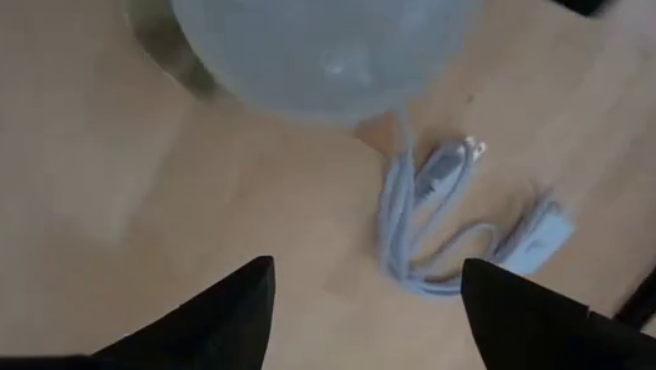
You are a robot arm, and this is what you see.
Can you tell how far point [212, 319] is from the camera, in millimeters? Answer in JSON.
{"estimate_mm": 69}
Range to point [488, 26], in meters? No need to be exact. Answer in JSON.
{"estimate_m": 0.24}
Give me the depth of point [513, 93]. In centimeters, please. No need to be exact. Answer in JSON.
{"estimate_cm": 26}
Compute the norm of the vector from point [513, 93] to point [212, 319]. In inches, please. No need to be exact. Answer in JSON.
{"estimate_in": 10}
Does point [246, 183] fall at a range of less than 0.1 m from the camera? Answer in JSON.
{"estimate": false}
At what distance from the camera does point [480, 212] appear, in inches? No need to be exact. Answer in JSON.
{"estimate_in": 12}
